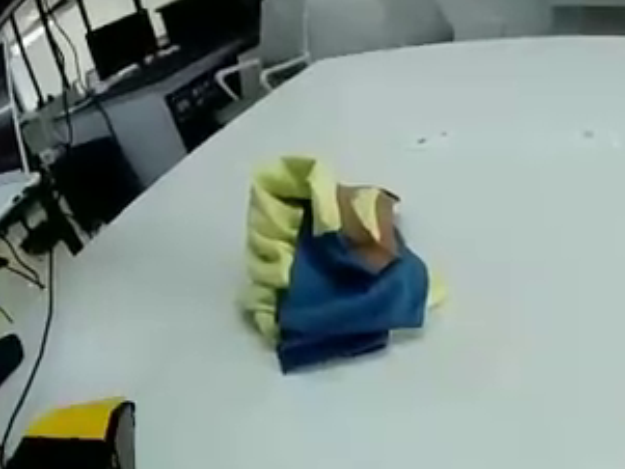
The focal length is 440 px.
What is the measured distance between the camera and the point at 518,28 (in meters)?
2.225

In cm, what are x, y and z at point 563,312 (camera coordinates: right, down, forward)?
(18.7, 6.1, 28.7)

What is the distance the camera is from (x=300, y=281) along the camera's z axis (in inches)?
13.49

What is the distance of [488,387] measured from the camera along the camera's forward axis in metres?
0.264

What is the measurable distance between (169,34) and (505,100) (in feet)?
12.084

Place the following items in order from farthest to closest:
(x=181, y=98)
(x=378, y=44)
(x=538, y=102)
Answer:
(x=378, y=44) → (x=181, y=98) → (x=538, y=102)

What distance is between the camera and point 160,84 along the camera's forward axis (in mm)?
2086

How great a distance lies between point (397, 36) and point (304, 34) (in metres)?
0.501

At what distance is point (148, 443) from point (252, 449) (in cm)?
9.6

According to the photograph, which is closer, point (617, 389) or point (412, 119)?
point (617, 389)

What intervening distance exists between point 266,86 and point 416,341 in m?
1.752

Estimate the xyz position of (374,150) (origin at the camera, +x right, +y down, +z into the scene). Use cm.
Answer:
(8.7, -11.9, 60.8)

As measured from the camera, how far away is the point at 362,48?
2635 millimetres

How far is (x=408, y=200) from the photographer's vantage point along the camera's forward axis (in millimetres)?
479

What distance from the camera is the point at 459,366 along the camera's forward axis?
28.7cm

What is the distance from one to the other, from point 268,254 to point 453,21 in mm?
2593

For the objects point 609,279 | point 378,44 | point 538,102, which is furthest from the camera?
point 378,44

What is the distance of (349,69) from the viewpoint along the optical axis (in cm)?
103.7

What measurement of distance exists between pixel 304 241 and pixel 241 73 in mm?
2233

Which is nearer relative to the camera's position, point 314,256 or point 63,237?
point 314,256

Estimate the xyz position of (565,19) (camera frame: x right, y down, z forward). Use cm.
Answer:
(129.1, -113.1, 180.2)

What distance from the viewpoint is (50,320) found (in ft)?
1.658

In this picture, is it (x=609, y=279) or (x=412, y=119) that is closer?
(x=609, y=279)
